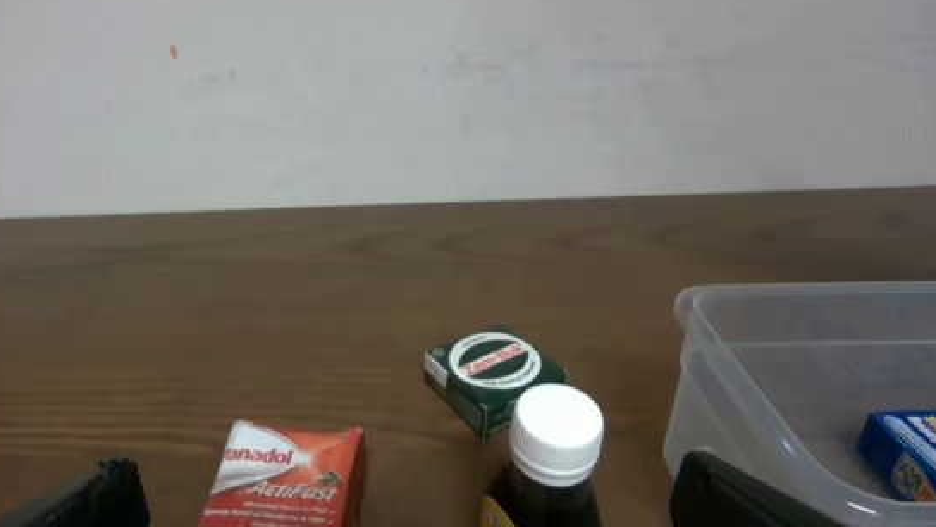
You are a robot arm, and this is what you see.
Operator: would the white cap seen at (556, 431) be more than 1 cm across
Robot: Yes.
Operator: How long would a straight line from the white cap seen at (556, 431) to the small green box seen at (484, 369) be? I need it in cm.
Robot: Around 16.0 cm.
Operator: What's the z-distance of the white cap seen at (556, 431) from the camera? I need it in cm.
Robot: Around 18.1 cm.
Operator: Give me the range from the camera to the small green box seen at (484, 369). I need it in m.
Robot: Around 0.341 m.
